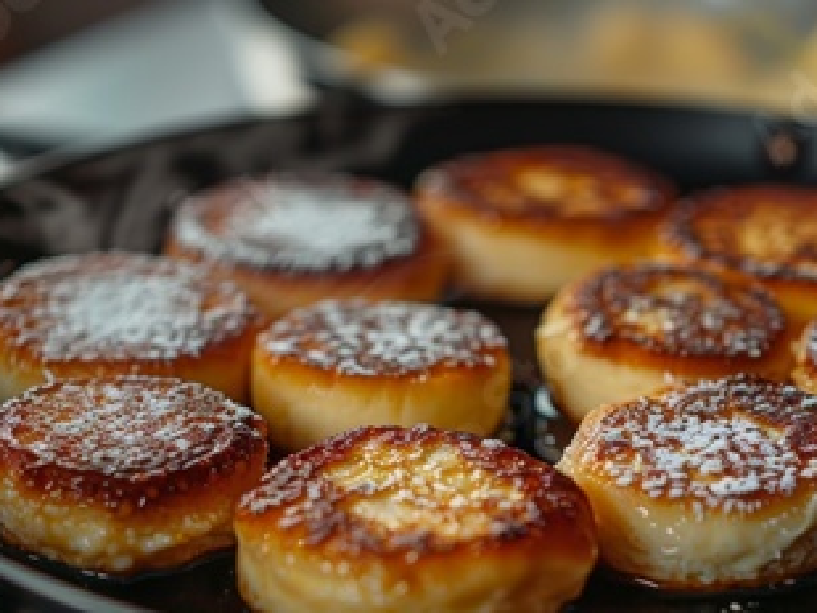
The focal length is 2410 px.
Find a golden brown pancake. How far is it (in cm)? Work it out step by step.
Pixel: (413, 542)
Edges: (239, 545), (593, 540)
Apparent span = sqrt((593 - 239)^2 + (545 - 540)^2) = 354 px
True span: about 6.5 cm
Depth = focal length * true span / apparent span = 2410 * 6.5 / 354 = 44.3 cm
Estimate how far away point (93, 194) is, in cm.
60.4
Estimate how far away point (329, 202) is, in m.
0.61
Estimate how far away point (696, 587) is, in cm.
46.7
